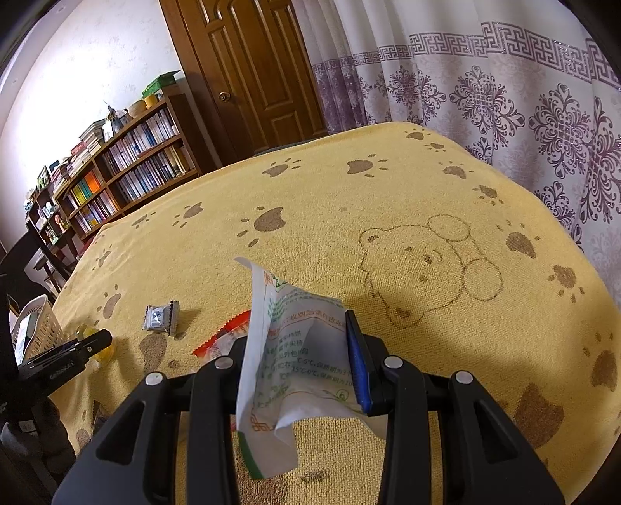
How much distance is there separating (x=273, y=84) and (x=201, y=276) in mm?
1493

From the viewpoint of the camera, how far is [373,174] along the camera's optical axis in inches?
10.87

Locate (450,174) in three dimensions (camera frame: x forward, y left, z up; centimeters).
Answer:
(23.7, -16.9, 9.7)

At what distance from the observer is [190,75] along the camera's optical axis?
1.081 meters

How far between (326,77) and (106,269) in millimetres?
1219

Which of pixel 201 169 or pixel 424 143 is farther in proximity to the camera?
pixel 201 169

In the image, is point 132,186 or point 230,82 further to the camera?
point 132,186

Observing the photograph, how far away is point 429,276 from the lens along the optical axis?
155 millimetres

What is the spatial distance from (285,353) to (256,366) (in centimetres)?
1.6

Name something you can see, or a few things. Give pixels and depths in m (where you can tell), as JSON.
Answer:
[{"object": "white printed snack packet", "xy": [287, 349], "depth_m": 0.090}, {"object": "patterned curtain", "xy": [505, 98]}, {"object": "yellow cloth", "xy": [388, 202], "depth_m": 0.229}]

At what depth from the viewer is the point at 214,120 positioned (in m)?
1.330

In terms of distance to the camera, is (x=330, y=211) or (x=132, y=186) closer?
(x=330, y=211)

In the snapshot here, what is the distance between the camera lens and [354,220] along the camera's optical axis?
0.222 metres

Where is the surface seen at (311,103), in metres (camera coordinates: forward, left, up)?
(1.313, -0.015, 0.987)

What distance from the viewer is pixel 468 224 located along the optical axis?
0.581ft

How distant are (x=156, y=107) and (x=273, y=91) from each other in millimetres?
746

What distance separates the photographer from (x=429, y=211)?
20.3 centimetres

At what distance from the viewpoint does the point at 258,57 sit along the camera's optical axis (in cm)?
108.0
